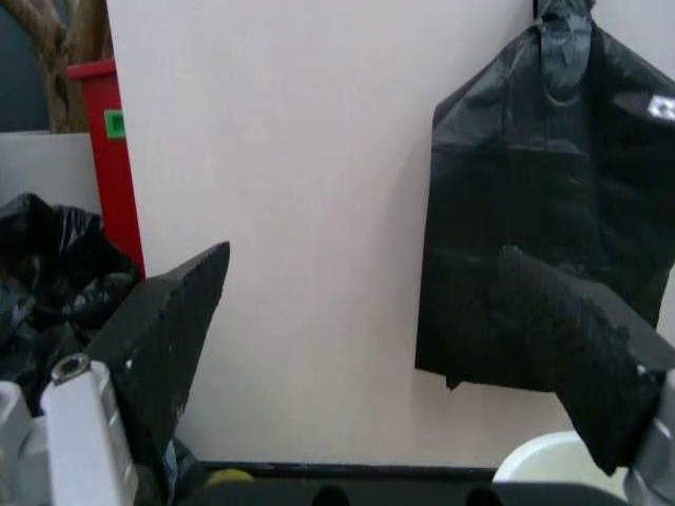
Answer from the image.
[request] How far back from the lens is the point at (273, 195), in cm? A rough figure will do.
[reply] Roughly 50cm from the viewpoint.
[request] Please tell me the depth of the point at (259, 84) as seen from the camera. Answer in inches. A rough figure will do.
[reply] I'd say 19in.
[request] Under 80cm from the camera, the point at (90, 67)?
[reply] yes
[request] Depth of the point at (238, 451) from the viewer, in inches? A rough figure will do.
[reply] About 23in from the camera.
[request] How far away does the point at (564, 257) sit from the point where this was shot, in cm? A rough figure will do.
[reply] About 43cm.
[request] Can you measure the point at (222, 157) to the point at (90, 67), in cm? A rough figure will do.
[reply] Around 32cm, point to point.
